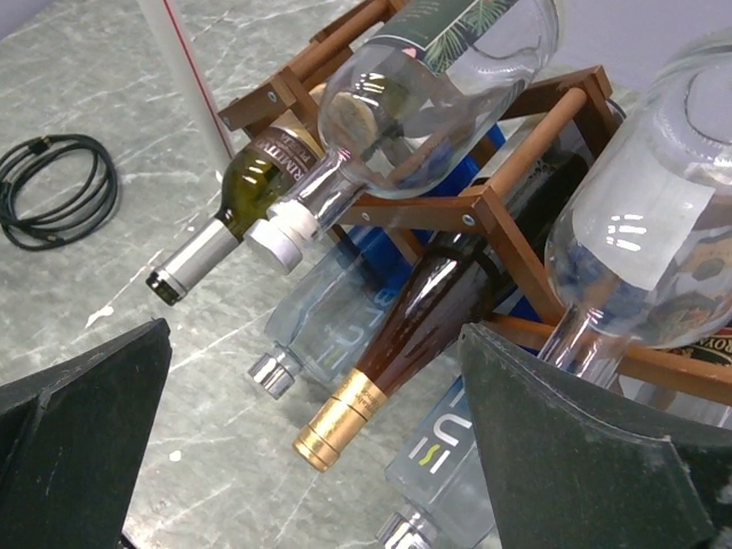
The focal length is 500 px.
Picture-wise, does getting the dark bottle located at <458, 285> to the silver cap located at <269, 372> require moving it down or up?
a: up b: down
b
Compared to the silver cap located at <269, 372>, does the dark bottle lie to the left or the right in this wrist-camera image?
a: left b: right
b
